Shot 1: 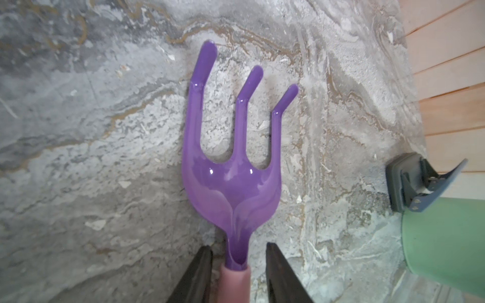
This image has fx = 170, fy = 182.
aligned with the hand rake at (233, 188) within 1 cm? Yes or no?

No

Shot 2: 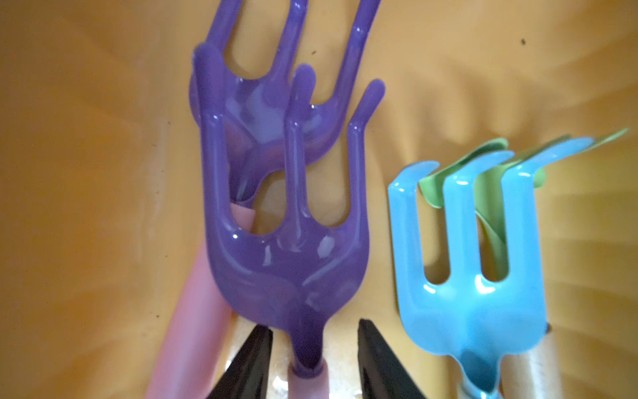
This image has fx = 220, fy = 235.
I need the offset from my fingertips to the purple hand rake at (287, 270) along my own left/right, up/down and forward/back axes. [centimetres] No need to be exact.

Left 1 cm, up 3 cm and forward 0 cm

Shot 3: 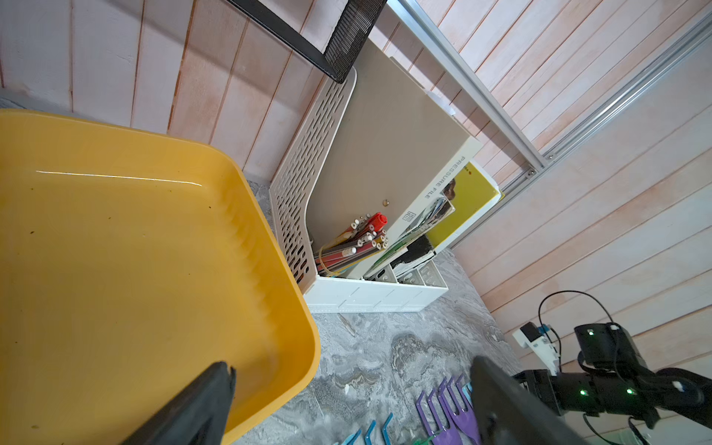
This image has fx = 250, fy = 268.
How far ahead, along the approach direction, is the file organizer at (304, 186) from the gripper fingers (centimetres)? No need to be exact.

32 cm

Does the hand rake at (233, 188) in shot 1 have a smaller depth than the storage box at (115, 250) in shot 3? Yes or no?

Yes

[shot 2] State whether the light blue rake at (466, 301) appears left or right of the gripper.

Right

